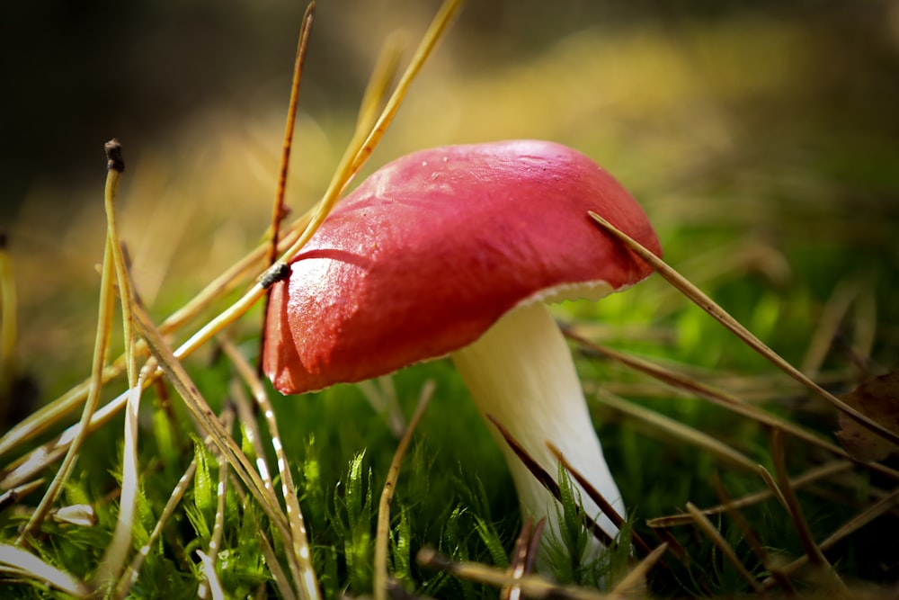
depth to the mushroom @ (467,291) (inches) = 3
width (the mushroom @ (467,291)) (inches) = 2
distance camera to the white mushroom stem @ (538,407) (inches) = 4
